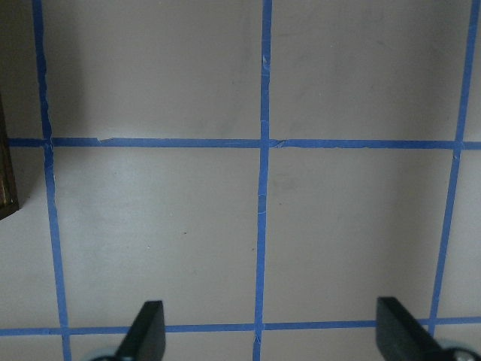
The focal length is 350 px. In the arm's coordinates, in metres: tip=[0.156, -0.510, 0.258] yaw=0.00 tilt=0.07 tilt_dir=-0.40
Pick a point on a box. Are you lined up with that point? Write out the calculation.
Box: at (6, 188)
Where the gripper would land: (238, 197)
Offset right in the picture ≈ -0.262 m
Offset up in the picture ≈ 0.022 m
Picture right, in the arm's axes = (cos(yaw), sin(yaw)) = (cos(0.00), sin(0.00)) = (1.000, 0.000)
Picture up, in the arm's axes = (-sin(yaw), cos(yaw)) = (0.000, 1.000)
Move = offset right * picture right + offset up * picture up = -0.262 * (1.000, 0.000) + 0.022 * (0.000, 1.000) = (-0.262, 0.022) m
Goal = tip + move = (0.156, -0.510) + (-0.262, 0.022) = (-0.106, -0.488) m
Distance to move = sqrt((-0.262)^2 + 0.022^2) = 0.263 m
Lined up (within 0.02 m)? 0.263 >= 0.02, so no
